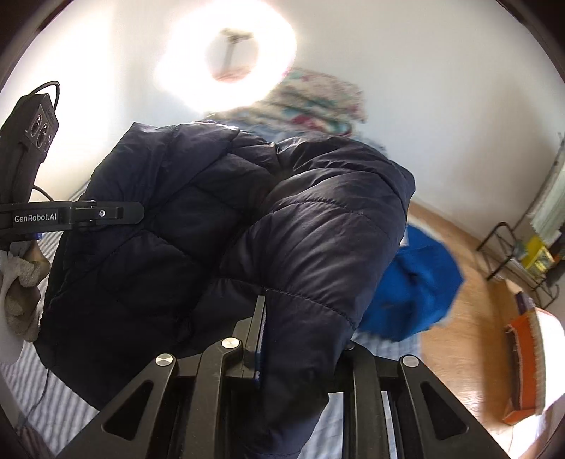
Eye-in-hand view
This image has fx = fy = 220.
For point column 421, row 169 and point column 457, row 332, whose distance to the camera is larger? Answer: Point column 421, row 169.
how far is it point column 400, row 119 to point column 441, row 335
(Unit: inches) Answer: About 51 inches.
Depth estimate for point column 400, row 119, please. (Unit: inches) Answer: About 43 inches.
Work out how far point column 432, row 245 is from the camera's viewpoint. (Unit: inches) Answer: About 13 inches.
